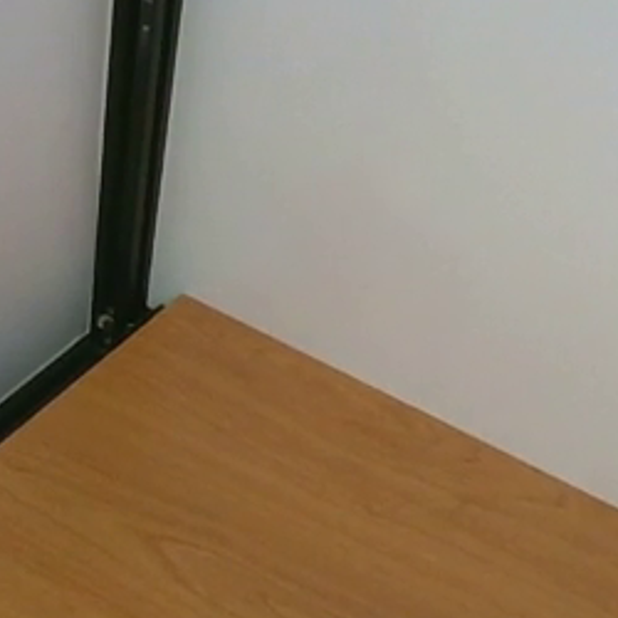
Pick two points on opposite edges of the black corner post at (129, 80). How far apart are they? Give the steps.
Real size: about 3.8 cm
Opposite edges: (106, 78), (170, 84)
Size in pixels = sqrt((170 - 106)^2 + (84 - 78)^2) = 64 px
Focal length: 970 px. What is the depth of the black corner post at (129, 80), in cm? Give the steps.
Distance = focal length * real size / size in pixels = 970 * 3.8 / 64 = 57.6 cm
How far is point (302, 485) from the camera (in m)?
0.570
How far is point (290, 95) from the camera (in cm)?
56.7
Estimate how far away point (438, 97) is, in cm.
52.9
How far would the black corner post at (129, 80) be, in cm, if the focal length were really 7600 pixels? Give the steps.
Distance = focal length * real size / size in pixels = 7600 * 3.8 / 64 = 451.2 cm
